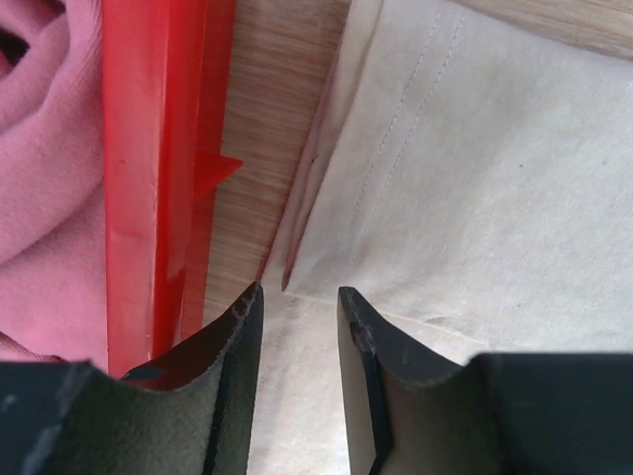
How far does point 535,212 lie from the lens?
0.483ft

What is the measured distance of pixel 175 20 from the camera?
0.230 feet

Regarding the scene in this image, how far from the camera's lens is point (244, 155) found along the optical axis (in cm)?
15.7

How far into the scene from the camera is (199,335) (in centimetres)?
9.8

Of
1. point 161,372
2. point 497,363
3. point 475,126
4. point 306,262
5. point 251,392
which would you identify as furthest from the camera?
point 306,262

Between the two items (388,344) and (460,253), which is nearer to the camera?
(388,344)

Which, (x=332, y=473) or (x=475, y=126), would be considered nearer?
(x=475, y=126)

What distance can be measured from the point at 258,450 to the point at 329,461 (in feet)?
0.12

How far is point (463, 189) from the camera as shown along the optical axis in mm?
149

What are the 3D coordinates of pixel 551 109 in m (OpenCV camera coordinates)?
(0.074, -0.040, 0.135)

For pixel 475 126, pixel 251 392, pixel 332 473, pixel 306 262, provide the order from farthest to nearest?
pixel 332 473 → pixel 306 262 → pixel 475 126 → pixel 251 392

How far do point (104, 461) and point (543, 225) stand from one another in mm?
150

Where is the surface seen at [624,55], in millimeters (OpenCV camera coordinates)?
(91, -54, 126)

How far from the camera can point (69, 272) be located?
116mm

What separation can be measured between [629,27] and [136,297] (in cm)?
15.3

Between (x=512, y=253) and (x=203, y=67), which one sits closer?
(x=203, y=67)

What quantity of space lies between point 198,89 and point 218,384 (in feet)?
0.18

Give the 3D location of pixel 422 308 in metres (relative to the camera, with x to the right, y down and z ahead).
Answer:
(0.042, 0.028, 0.168)

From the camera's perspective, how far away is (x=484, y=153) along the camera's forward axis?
14.3cm

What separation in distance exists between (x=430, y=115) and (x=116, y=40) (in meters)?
0.10

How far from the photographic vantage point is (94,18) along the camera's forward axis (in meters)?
0.08

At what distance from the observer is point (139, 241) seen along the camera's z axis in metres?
0.09

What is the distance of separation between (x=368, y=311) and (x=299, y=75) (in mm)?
82
